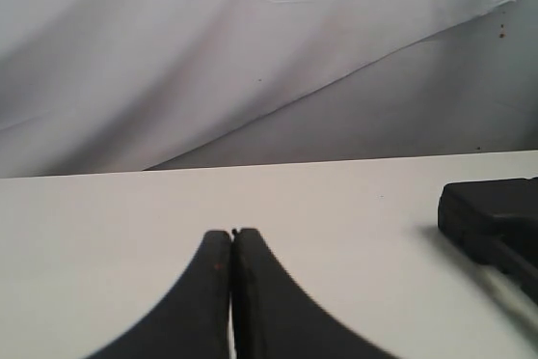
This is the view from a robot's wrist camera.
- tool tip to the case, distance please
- 43.0 cm
